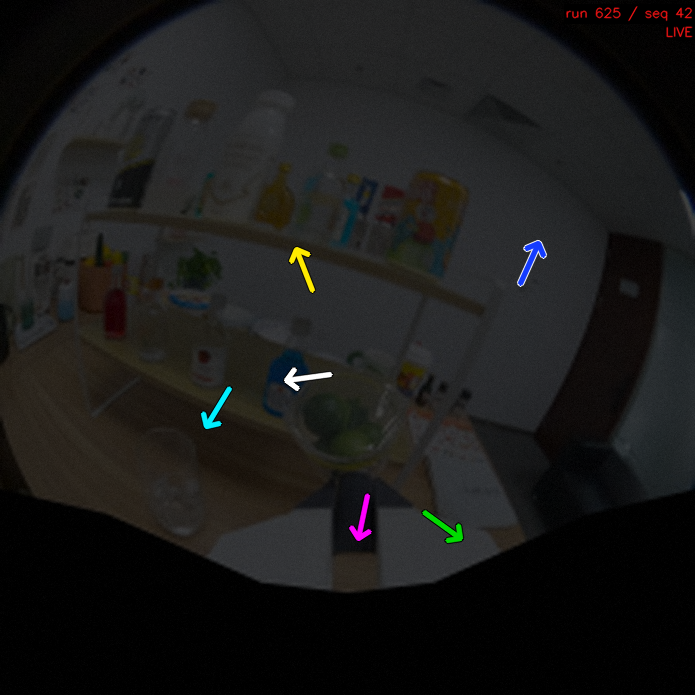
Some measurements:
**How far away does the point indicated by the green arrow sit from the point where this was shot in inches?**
about 2.4 inches

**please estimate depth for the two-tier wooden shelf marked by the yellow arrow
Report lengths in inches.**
about 7.5 inches

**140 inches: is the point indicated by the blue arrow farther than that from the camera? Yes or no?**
no

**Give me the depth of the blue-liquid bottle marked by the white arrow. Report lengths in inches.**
about 9.7 inches

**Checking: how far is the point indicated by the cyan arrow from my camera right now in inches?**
about 16.0 inches

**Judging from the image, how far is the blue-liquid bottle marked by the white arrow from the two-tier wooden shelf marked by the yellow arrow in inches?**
about 4.6 inches

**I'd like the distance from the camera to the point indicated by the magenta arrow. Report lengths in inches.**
about 3.4 inches

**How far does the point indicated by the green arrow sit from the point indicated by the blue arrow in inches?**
about 100.8 inches

